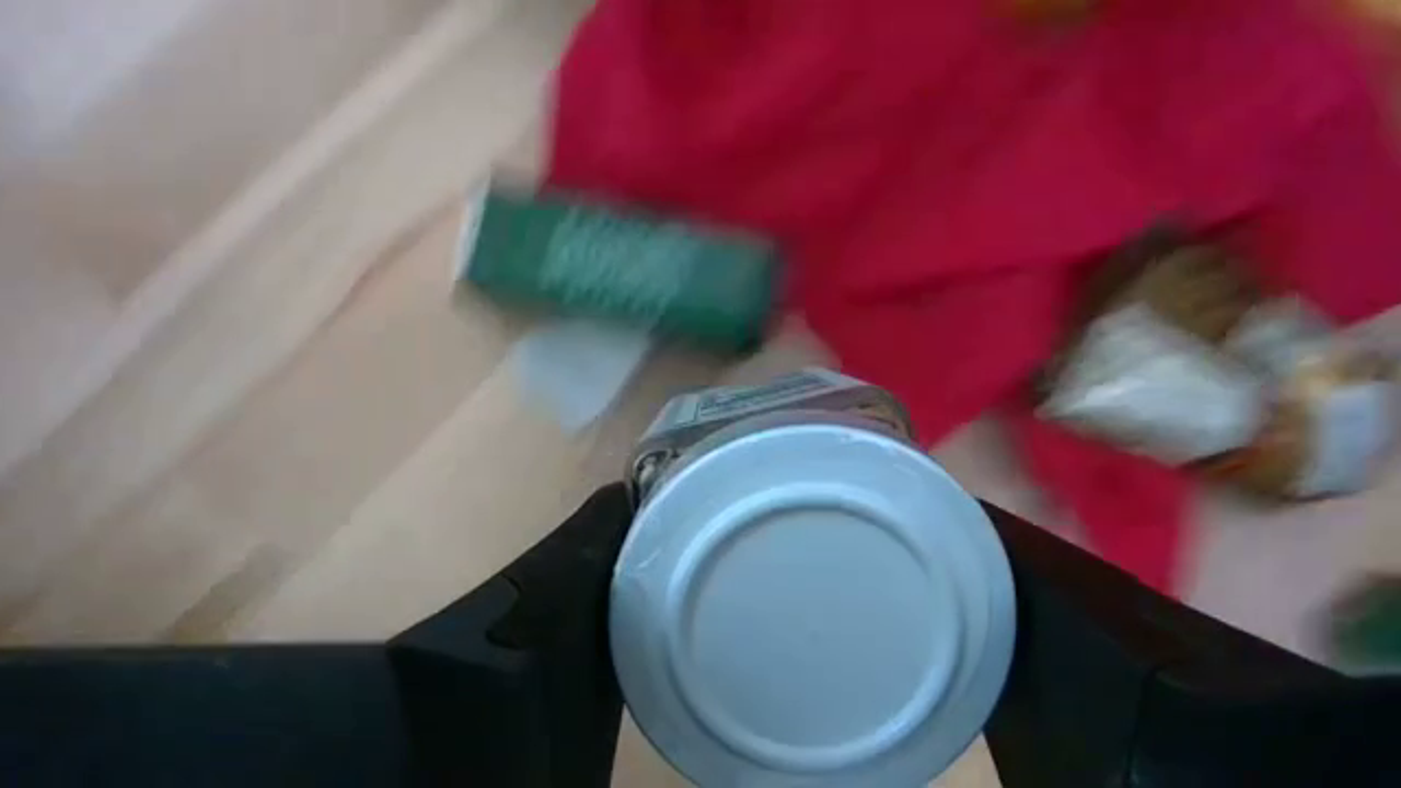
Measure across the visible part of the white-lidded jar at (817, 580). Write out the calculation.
Real span ≈ 4.5 cm
Endpoints: (611, 580), (1012, 580)
Span in pixels = 1012 − 611 = 401 px
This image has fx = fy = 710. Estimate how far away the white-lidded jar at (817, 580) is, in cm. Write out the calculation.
Distance = focal length × real span / span in pixels = 710 × 4.5 / 401 = 8.0 cm
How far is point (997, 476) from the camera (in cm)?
25.8
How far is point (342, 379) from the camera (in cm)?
23.1
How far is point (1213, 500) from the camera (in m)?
0.272
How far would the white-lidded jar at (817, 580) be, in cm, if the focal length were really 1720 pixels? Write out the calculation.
Distance = focal length × real span / span in pixels = 1720 × 4.5 / 401 = 19.3 cm
